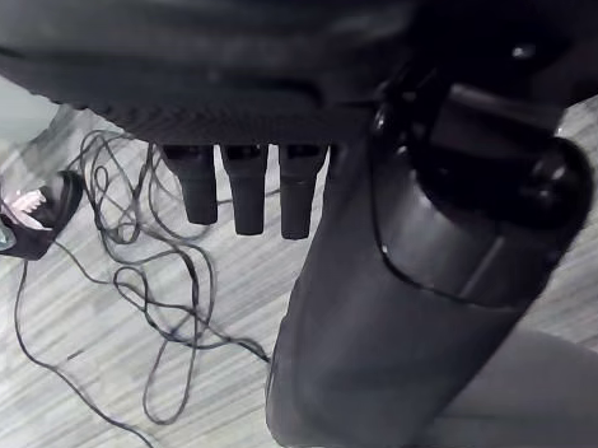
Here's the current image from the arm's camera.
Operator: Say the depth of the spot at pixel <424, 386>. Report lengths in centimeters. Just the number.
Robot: 8.9
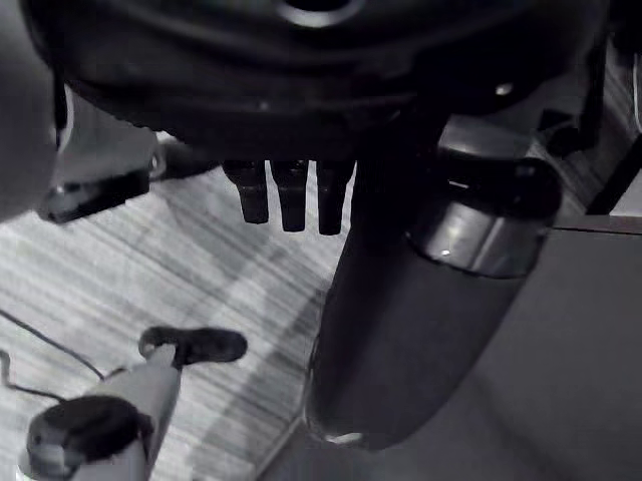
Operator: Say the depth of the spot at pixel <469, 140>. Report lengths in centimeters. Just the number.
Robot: 6.7
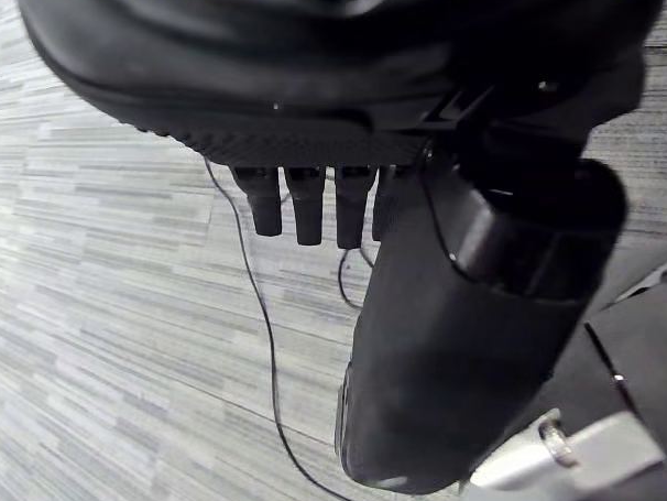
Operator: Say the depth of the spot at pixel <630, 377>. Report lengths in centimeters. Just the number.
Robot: 14.4
